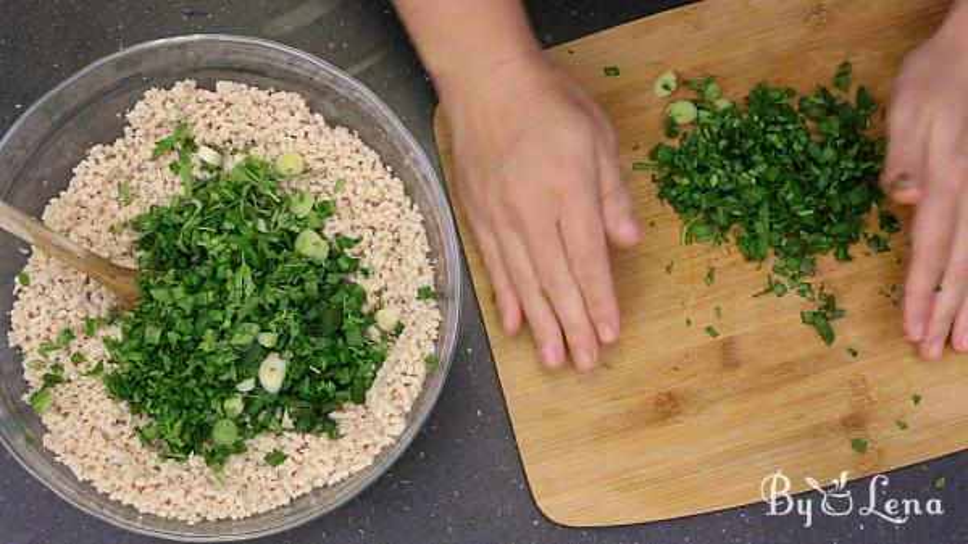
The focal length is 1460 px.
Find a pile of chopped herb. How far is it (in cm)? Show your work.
Location: (242, 312)
Endpoints: (220, 464), (252, 157)
Apparent size = √((252 - 220)² + (464 - 157)²) = 309 px
True size ≈ 17.5 cm
Distance = focal length · true size / apparent size = 1460 · 17.5 / 309 = 82.7 cm
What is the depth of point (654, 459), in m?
0.871
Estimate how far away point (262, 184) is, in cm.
84.5
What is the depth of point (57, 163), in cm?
88.7
